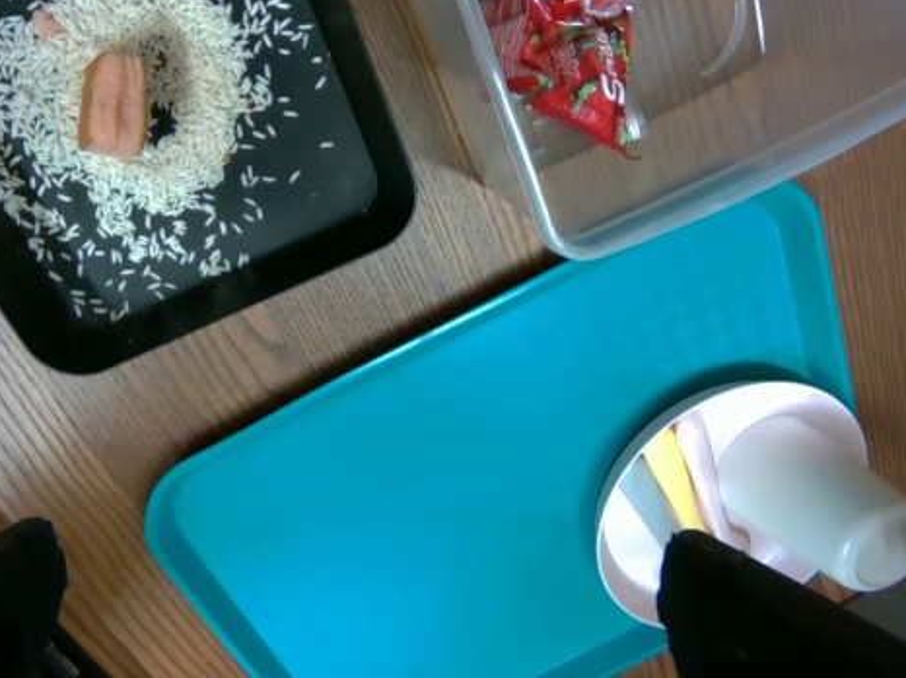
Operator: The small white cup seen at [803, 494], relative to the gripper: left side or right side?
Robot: Right.
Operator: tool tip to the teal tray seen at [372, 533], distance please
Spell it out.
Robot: Thirty centimetres.
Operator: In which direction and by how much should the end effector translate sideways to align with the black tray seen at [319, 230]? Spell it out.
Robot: Two centimetres to the left.
